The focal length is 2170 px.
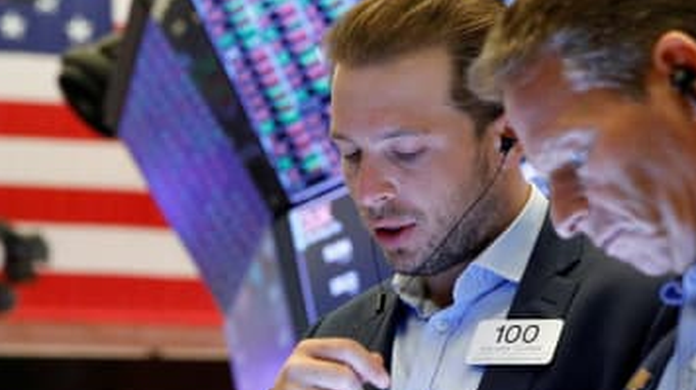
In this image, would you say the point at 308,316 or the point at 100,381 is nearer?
the point at 308,316

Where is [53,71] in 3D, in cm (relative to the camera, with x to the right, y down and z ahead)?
(-144, -61, 1073)

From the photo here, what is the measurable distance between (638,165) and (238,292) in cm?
393

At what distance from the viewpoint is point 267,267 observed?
538 cm

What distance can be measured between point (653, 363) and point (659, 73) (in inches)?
13.8

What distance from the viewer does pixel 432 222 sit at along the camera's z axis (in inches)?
103

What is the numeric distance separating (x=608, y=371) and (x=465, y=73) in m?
0.43

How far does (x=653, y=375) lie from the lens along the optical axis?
6.99 ft

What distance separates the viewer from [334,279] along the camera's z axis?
500cm

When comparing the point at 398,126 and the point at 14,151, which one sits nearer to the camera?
the point at 398,126

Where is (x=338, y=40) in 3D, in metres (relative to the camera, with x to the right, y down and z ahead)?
(-0.01, -0.19, 2.71)

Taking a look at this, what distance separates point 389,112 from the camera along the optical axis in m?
2.60

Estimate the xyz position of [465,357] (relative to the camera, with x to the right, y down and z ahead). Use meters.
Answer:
(0.14, 0.19, 2.55)

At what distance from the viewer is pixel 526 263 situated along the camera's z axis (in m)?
2.59

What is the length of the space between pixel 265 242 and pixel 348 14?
2652 mm

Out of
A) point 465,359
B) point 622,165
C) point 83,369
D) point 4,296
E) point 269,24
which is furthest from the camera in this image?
point 4,296

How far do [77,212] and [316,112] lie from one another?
19.4ft

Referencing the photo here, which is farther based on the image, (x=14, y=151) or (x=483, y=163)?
(x=14, y=151)

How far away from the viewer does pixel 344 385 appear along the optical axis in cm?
246

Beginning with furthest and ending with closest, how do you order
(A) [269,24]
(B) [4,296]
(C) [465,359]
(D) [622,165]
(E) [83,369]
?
(B) [4,296] → (E) [83,369] → (A) [269,24] → (C) [465,359] → (D) [622,165]

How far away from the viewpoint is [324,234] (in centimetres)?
503

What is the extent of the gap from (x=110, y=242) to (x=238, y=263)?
5172 millimetres

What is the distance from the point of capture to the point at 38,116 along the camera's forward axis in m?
10.7
